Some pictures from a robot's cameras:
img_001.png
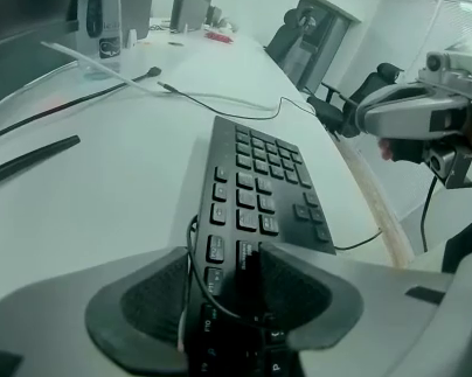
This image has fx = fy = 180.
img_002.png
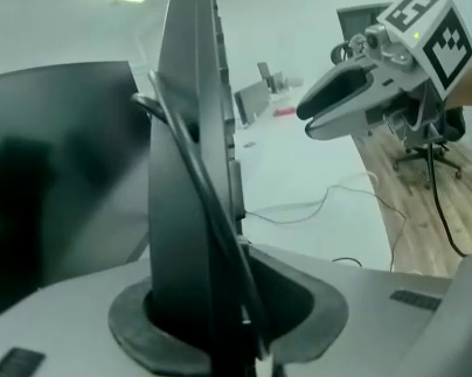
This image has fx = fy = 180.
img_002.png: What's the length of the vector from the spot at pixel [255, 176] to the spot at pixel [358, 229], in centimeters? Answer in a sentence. The distance of the spot at pixel [255, 176] from the spot at pixel [358, 229] is about 37.4 cm.
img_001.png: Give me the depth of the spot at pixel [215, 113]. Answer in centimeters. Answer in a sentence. The spot at pixel [215, 113] has a depth from the camera of 26.3 cm.
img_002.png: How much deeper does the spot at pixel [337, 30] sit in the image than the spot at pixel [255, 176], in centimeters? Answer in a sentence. Behind the spot at pixel [255, 176], at a greater camera distance, sits the spot at pixel [337, 30], by 130.6 cm.
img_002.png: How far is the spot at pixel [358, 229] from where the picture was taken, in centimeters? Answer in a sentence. Relative to the camera, the spot at pixel [358, 229] sits at a depth of 34.0 cm.
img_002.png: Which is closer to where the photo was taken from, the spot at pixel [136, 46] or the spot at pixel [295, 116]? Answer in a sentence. Of the two, the spot at pixel [136, 46] and the spot at pixel [295, 116], the one nearest the camera is the spot at pixel [295, 116].
